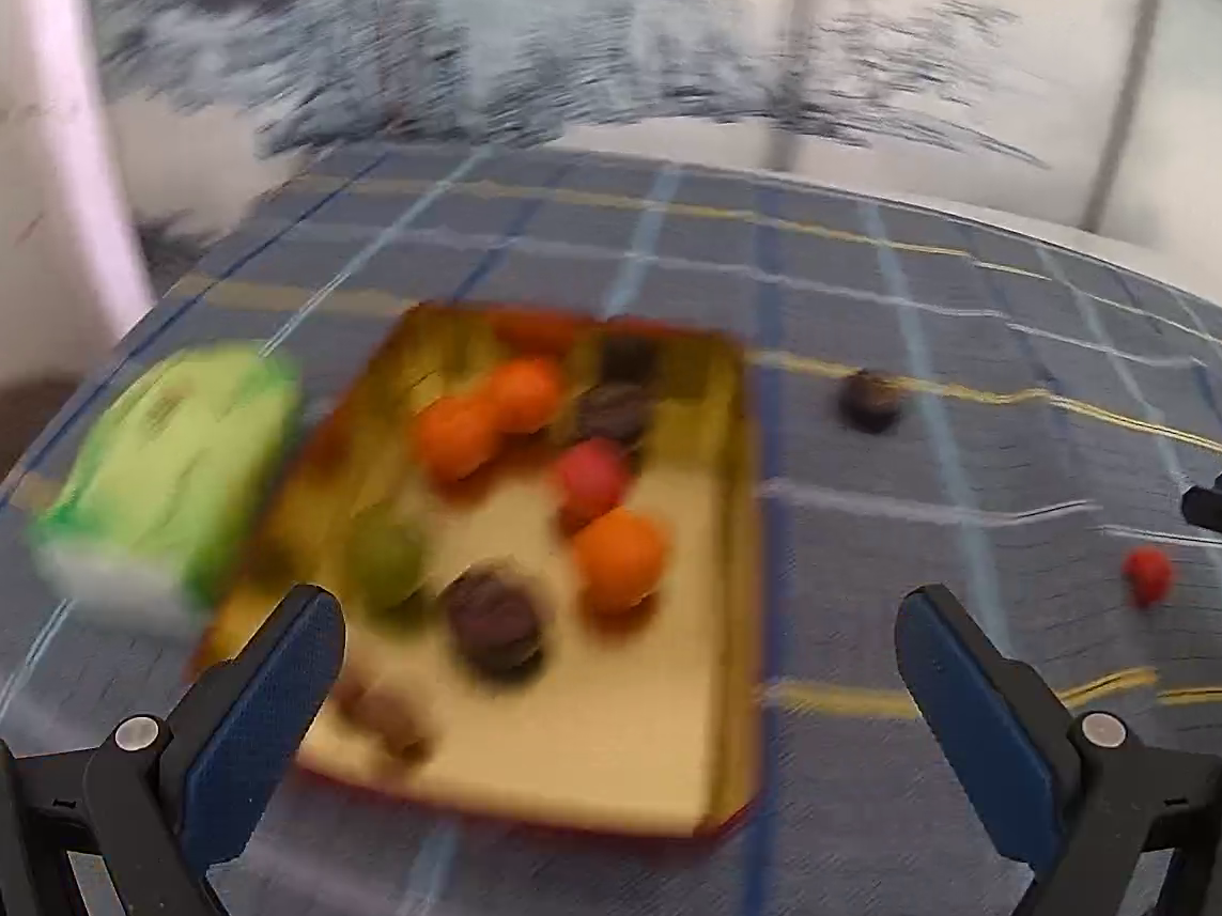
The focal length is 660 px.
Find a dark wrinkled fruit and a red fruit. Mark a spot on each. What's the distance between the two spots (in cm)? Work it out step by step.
Dark wrinkled fruit: pixel (870, 404), depth ≈ 34.5 cm
Red fruit: pixel (591, 477), depth ≈ 27.7 cm
Offset across the image ≈ 15.3 cm
Depth offset = 34.5 − 27.7 = 6.8 cm
Total distance = √(offset across the image² + depth offset²) = √(15.3² + 6.8²) = 16.7 cm
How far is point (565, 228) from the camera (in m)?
0.53
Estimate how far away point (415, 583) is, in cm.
23.7
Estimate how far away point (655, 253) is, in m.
0.51
